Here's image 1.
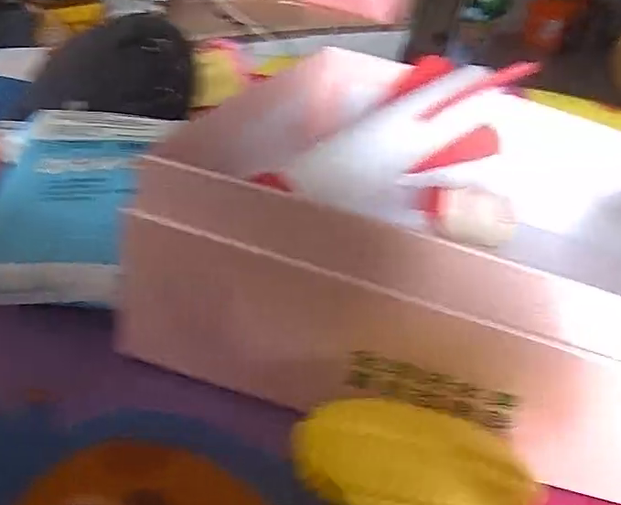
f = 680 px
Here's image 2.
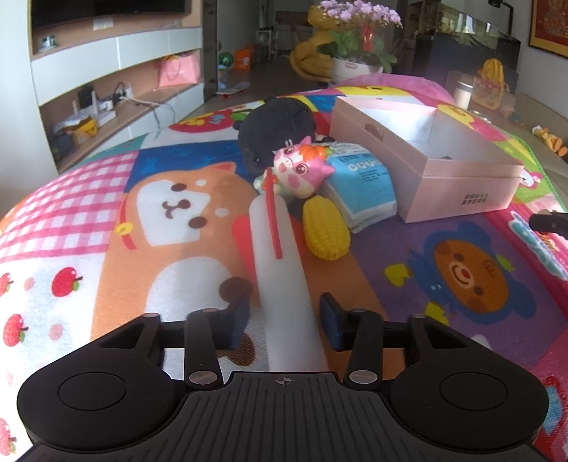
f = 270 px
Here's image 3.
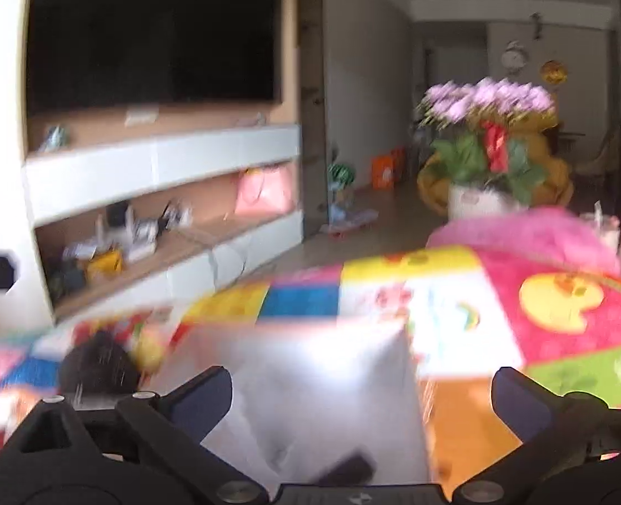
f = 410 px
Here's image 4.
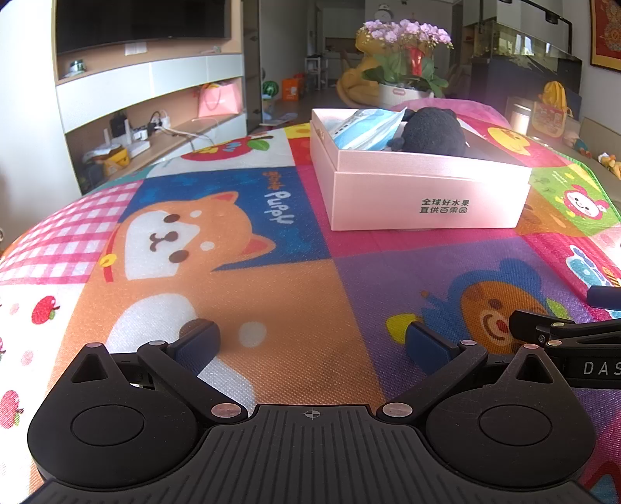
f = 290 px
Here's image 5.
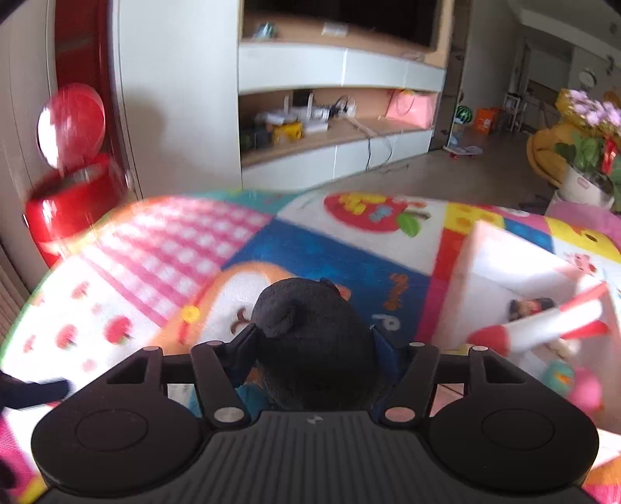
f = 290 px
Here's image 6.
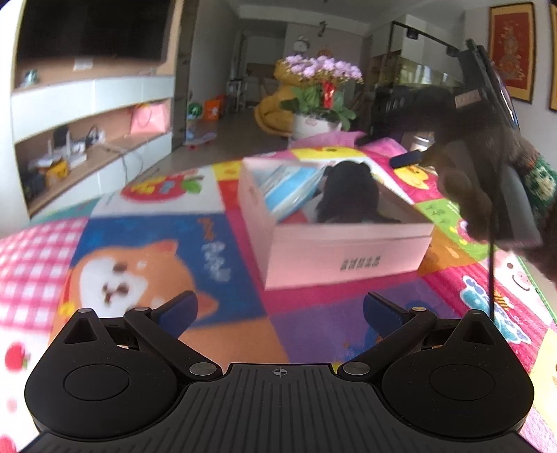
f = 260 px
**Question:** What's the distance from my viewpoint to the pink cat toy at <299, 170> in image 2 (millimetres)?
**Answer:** 215 mm.

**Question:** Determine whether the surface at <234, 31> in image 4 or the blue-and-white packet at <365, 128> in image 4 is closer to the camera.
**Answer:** The blue-and-white packet at <365, 128> in image 4.

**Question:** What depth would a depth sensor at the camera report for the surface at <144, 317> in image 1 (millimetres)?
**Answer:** 204 mm.

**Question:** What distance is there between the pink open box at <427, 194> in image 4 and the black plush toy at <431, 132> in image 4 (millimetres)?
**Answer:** 99 mm.

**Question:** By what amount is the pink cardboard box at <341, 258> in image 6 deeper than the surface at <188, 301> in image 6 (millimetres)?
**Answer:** 122 mm.

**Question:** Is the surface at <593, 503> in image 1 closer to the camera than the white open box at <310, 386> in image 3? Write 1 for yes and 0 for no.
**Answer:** 1

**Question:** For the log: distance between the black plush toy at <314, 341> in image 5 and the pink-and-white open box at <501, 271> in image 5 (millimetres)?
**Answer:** 258 mm.

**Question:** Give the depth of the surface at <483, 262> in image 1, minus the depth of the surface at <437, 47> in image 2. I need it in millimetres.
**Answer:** -1391 mm.

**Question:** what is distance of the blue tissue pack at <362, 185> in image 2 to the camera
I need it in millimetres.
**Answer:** 213 mm.

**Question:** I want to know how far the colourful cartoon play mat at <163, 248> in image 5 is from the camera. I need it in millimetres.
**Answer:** 293 mm.

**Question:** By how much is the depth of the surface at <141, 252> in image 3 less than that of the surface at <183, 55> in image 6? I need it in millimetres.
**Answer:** 274 mm.

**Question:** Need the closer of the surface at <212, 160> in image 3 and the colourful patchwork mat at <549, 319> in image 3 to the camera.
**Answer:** The colourful patchwork mat at <549, 319> in image 3.

